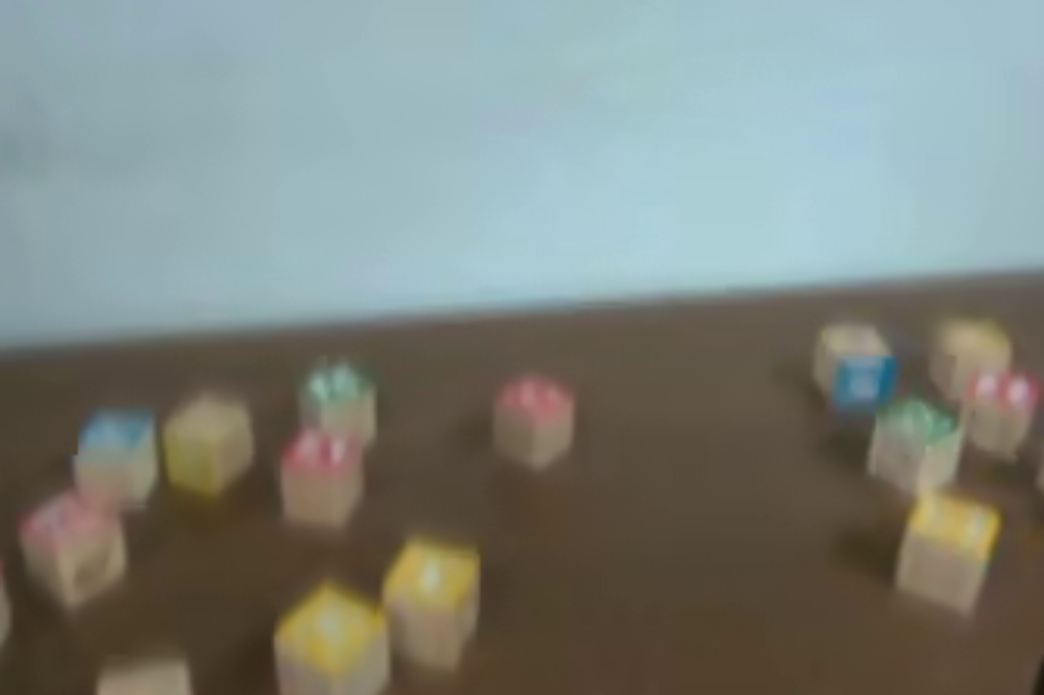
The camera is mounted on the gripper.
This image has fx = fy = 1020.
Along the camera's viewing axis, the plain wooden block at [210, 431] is 48.4 centimetres out.
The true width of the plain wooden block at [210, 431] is 3.9 centimetres.
